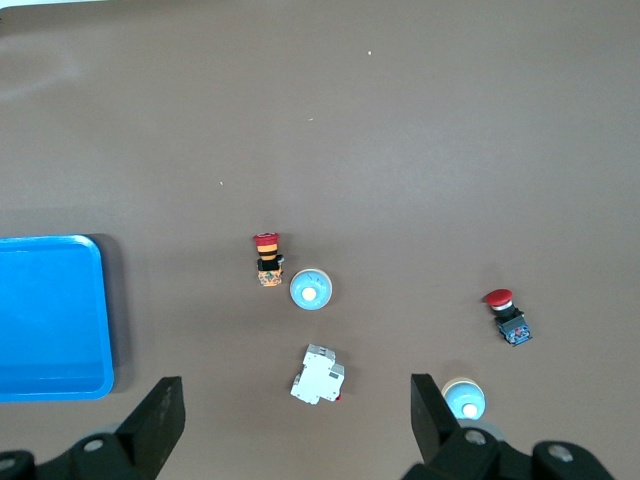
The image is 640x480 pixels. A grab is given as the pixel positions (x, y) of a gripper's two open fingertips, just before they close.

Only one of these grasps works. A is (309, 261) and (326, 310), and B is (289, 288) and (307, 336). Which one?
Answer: A

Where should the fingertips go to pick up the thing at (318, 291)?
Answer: [[285, 286], [337, 290]]

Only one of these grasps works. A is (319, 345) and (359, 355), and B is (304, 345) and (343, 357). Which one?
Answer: B

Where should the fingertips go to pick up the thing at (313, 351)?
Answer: [[291, 368], [348, 377]]

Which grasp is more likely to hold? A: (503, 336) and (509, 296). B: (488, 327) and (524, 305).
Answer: B

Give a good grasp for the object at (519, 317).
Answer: [[487, 322], [524, 307]]

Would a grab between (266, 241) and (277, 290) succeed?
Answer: No

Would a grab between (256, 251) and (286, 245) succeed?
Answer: Yes

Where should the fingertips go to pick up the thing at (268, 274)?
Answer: [[253, 260], [290, 257]]

